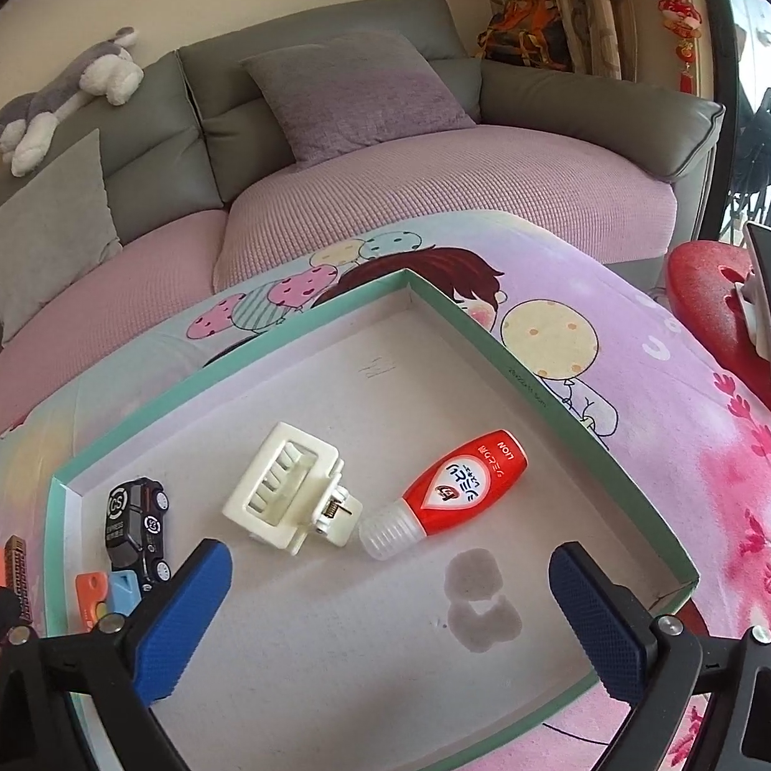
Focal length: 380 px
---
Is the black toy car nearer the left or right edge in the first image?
left

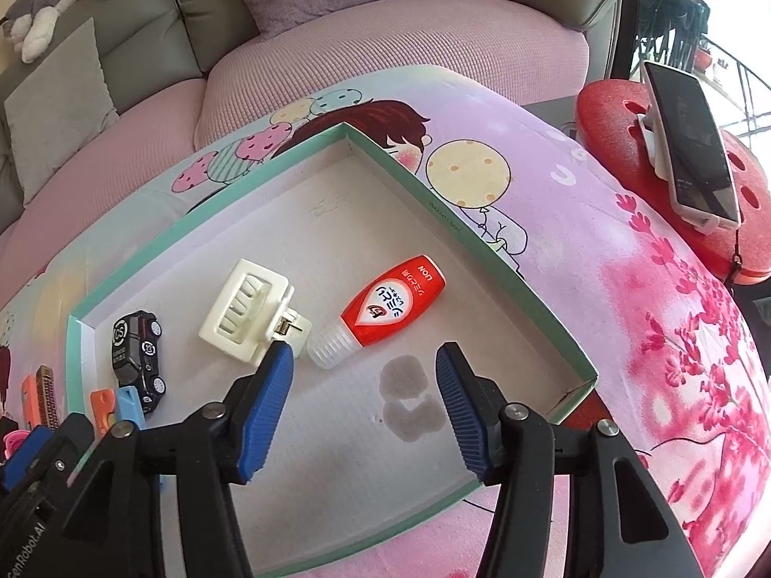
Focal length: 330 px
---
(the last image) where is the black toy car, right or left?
left

